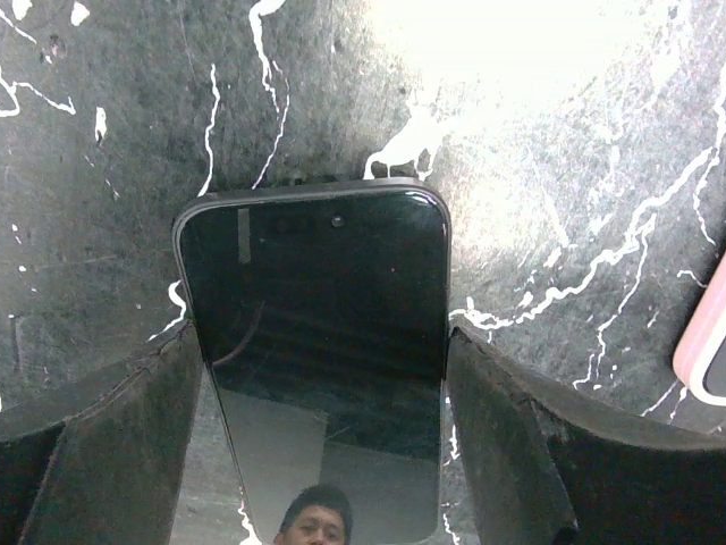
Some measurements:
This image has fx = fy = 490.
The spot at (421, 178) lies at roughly 132 mm from the camera.
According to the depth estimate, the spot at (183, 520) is 187 mm from the camera.
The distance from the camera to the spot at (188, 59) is 112 mm.
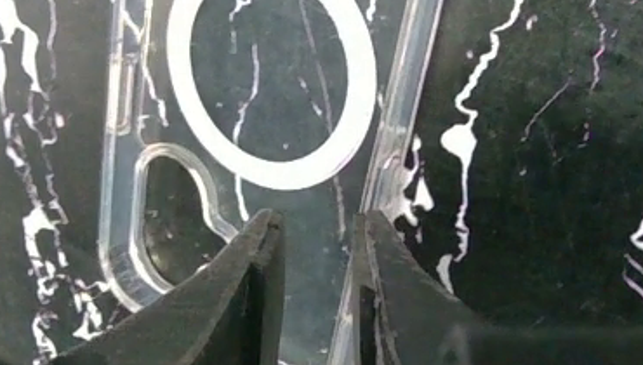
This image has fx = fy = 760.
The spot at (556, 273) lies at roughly 146 mm from the camera.
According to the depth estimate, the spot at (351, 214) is 170 mm from the camera.
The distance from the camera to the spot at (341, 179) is 168 mm.
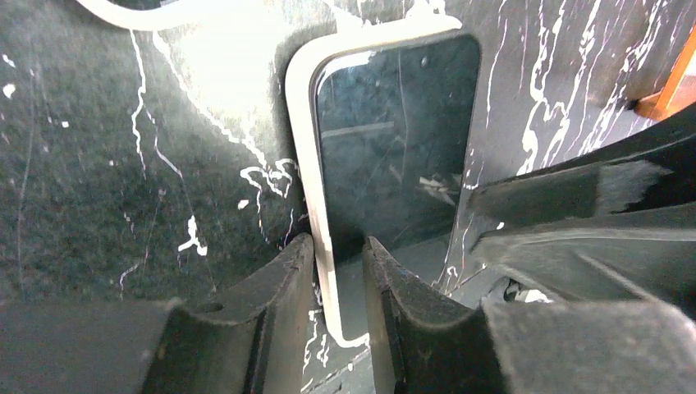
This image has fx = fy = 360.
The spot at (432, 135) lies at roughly 138 mm from the camera.
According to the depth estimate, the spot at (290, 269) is 103 mm from the camera.
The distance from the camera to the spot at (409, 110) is 127 mm.
